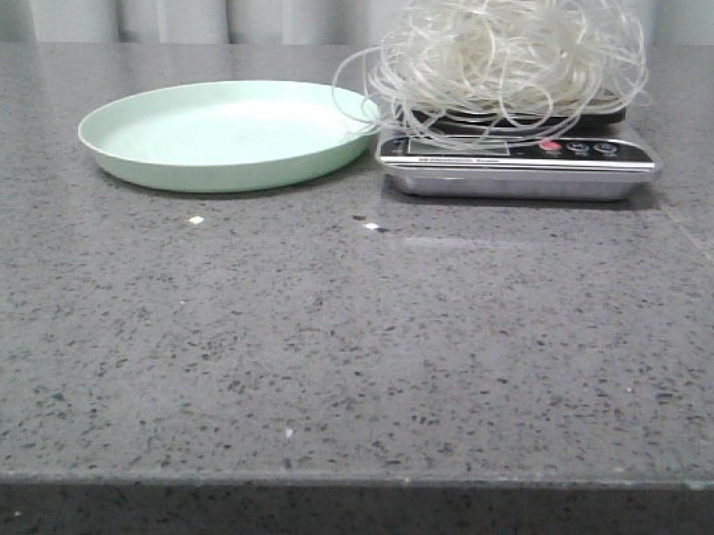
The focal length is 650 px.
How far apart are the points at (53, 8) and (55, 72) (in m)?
0.074
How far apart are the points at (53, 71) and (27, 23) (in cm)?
12.2
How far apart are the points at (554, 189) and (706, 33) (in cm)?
61.7
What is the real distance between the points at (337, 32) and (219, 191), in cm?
52.6
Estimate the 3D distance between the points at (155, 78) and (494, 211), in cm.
63.9
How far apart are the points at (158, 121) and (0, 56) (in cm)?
48.8
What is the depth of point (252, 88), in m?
0.498
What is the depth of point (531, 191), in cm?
33.5
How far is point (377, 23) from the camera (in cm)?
77.2
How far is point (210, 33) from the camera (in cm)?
76.5
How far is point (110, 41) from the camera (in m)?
0.780
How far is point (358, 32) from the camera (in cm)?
82.9
